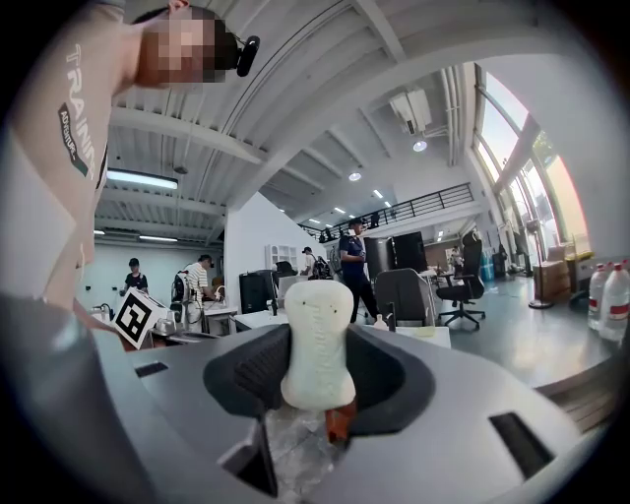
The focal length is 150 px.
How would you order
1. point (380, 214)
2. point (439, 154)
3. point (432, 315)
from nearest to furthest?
1. point (432, 315)
2. point (439, 154)
3. point (380, 214)

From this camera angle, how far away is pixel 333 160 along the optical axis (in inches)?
243.01

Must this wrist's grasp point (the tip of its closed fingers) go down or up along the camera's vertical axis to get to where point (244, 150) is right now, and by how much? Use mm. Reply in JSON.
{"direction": "up", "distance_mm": 1326}

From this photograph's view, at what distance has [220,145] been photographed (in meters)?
1.333

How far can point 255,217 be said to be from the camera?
3841 millimetres

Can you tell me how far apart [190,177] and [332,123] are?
93.41 inches

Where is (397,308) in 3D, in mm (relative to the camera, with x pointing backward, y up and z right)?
(-1065, -455, 636)

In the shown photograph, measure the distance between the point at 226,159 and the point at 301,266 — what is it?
3.654 m

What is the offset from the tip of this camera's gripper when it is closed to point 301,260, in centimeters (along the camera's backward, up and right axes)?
(-477.7, -23.2, -51.8)

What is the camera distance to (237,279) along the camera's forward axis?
2579 mm

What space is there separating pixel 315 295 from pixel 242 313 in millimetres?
2955

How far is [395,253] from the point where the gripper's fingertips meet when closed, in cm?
183.2

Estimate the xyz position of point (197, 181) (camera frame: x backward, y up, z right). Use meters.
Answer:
(-2.025, 1.219, -2.084)

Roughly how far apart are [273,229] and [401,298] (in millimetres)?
3902

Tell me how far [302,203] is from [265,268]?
602.2 cm

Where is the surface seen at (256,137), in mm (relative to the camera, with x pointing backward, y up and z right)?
(-1522, 1441, -769)

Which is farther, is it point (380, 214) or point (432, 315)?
point (380, 214)

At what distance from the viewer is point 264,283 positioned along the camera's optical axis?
2466mm

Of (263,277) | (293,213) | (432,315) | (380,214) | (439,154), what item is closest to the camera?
(432,315)

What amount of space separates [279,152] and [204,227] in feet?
12.306

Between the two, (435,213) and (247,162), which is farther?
(435,213)

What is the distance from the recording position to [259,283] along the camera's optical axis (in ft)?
8.088

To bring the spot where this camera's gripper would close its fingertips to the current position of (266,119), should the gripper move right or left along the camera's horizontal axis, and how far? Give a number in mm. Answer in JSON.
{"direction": "left", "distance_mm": 574}

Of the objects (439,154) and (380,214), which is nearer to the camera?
(439,154)

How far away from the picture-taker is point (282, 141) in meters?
1.494

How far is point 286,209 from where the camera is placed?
8.707 m

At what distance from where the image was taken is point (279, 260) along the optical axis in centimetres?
419.1
